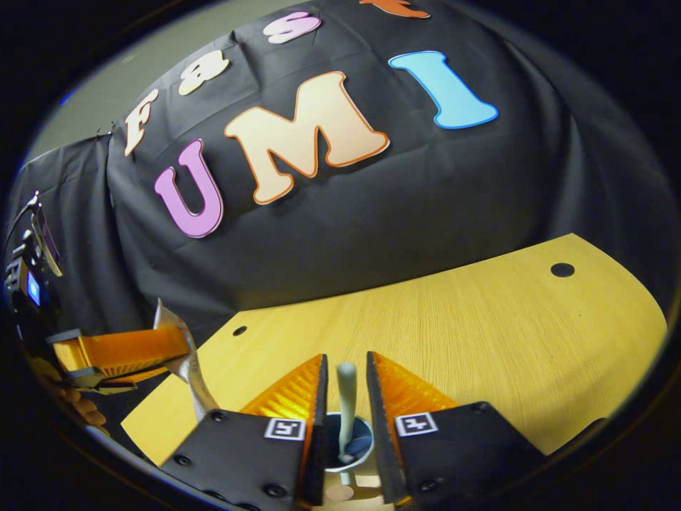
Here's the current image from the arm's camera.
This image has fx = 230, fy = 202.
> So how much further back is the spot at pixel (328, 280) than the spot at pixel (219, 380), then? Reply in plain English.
My estimate is 8.9 in.
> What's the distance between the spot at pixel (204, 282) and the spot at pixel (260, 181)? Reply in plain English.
It's about 18.0 in.
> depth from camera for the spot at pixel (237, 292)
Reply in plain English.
Depth: 26.7 in.
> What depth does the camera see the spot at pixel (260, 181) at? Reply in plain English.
Somewhere near 20.6 in.
